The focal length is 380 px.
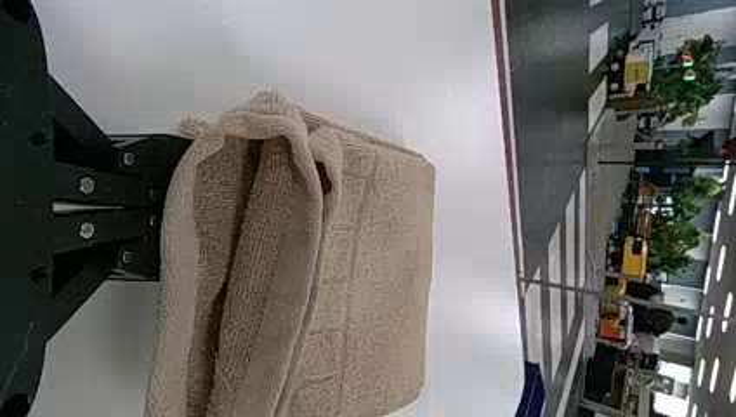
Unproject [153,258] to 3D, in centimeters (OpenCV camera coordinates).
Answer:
(-7.9, 1.9, 13.8)

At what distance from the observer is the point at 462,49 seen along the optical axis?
35.7 centimetres

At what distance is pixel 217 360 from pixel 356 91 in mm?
177

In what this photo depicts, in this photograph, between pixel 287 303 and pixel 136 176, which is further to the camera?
pixel 287 303

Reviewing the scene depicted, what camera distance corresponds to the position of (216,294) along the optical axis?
175 millimetres

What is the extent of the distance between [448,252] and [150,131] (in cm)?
28.1

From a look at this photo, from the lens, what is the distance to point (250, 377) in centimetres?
18.0

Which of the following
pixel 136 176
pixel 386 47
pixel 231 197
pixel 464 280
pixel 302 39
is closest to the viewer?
pixel 136 176

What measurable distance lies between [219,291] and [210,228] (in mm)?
32

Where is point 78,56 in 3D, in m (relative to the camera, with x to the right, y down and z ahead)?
(-0.104, -0.054, 0.134)

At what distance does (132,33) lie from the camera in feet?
0.480

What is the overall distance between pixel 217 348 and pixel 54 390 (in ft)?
0.197

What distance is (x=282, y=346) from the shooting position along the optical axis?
18.2 centimetres

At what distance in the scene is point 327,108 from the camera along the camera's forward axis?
9.03 inches

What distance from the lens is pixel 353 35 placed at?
0.241 meters

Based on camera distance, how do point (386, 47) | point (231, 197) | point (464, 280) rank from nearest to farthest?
point (231, 197) < point (386, 47) < point (464, 280)

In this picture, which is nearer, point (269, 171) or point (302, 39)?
point (269, 171)

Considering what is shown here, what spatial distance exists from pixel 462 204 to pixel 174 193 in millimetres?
296

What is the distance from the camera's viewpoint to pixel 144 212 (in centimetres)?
13.2

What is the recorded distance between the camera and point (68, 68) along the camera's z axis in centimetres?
13.2

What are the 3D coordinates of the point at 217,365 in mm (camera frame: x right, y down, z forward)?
(-70, 74, 175)

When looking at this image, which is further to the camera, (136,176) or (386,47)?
(386,47)

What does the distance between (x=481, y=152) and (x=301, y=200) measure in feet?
0.915
